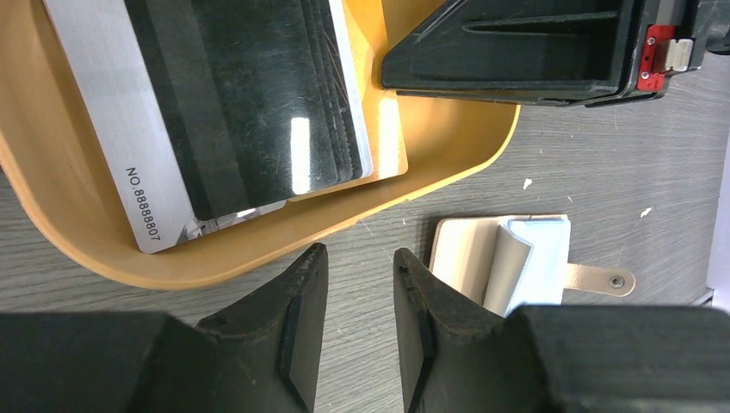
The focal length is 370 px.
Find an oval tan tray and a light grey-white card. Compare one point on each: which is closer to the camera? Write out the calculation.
Oval tan tray: pixel (448, 151), depth: about 17.7 cm
Light grey-white card: pixel (112, 129), depth: about 11.7 cm
Compare the depths: 11.7 < 17.7
Closer: light grey-white card
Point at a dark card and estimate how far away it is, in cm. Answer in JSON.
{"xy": [250, 95], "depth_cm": 13.0}
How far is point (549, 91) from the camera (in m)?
0.131
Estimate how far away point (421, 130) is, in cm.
18.4
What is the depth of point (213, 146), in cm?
12.9
